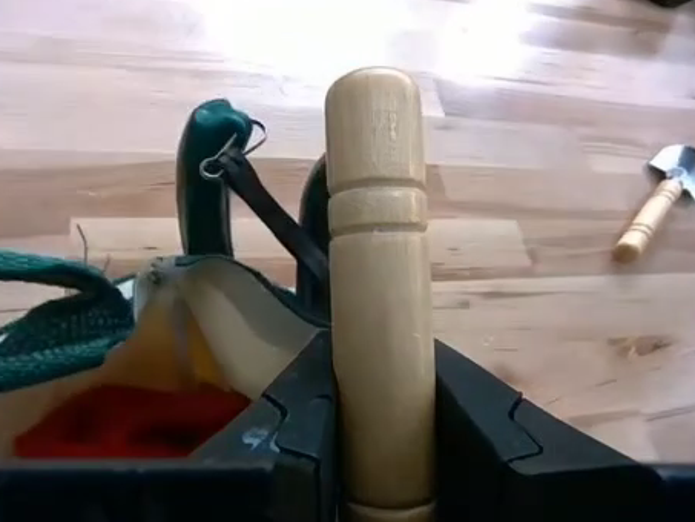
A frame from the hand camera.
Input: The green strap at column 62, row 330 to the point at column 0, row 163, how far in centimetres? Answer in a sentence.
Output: The vector from the green strap at column 62, row 330 to the point at column 0, row 163 has a length of 19.0 centimetres.
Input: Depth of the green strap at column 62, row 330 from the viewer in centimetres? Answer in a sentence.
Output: The green strap at column 62, row 330 is at a depth of 12.5 centimetres.
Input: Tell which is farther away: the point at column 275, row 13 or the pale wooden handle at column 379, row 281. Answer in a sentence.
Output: Comparing the pale wooden handle at column 379, row 281 and the point at column 275, row 13, the more distant object is the point at column 275, row 13.
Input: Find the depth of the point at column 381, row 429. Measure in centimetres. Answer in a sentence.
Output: From where the picture was taken, the point at column 381, row 429 is about 7.9 centimetres away.
